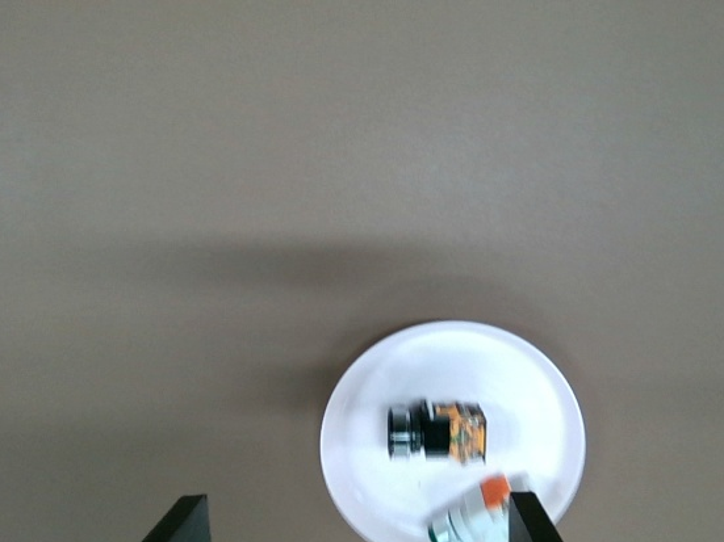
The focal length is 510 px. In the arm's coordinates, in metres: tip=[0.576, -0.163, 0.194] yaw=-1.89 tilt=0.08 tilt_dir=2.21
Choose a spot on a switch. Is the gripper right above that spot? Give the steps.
Switch: pixel (438, 431)
Where the gripper would land: (386, 353)
Offset right in the image ≈ 0.035 m
Offset up in the image ≈ -0.048 m
Image right, in the arm's axes = (cos(yaw), sin(yaw)) = (cos(-1.89), sin(-1.89)) = (-0.314, -0.949)
Image up, in the arm's axes = (-sin(yaw), cos(yaw)) = (0.949, -0.314)
Move = offset right × image right + offset up × image up = 0.035 × (-0.314, -0.949) + (-0.048) × (0.949, -0.314) = (-0.057, -0.018) m
Goal = tip + move = (0.576, -0.163) + (-0.057, -0.018) = (0.519, -0.181) m
Distance to move = √((-0.057)² + (-0.018)²) = 0.060 m
Lined up (within 0.02 m)? 0.060 ≥ 0.02, so no
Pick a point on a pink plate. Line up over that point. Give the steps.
Pink plate: pixel (422, 374)
Where the gripper would land: (386, 353)
Offset right in the image ≈ 0.025 m
Offset up in the image ≈ -0.017 m
Image right, in the arm's axes = (cos(yaw), sin(yaw)) = (cos(-1.89), sin(-1.89)) = (-0.314, -0.949)
Image up, in the arm's axes = (-sin(yaw), cos(yaw)) = (0.949, -0.314)
Move = offset right × image right + offset up × image up = 0.025 × (-0.314, -0.949) + (-0.017) × (0.949, -0.314) = (-0.024, -0.018) m
Goal = tip + move = (0.576, -0.163) + (-0.024, -0.018) = (0.552, -0.181) m
Distance to move = √((-0.024)² + (-0.018)²) = 0.030 m
Lined up already (within 0.02 m)? 0.030 ≥ 0.02, so no
